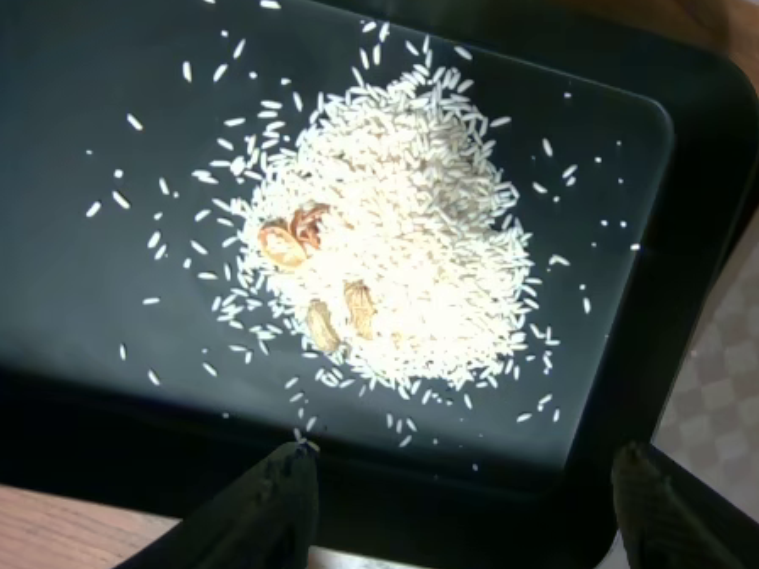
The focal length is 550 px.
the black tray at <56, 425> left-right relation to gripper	Left.
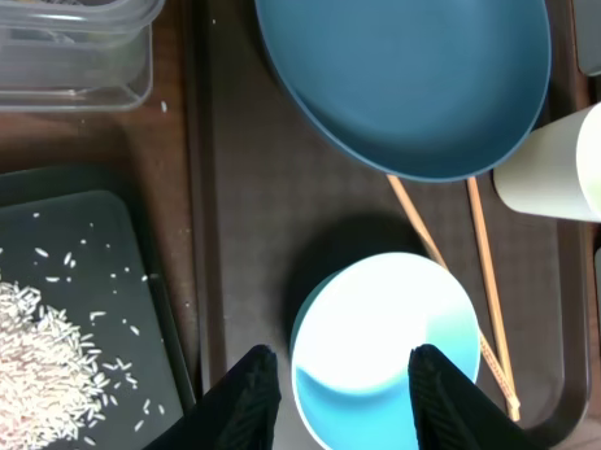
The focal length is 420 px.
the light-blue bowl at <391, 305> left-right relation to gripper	Right.
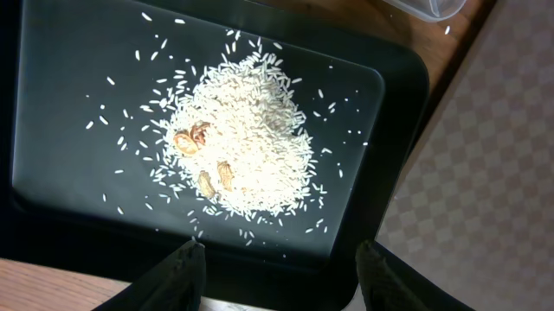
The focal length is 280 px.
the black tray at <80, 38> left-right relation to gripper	Left.
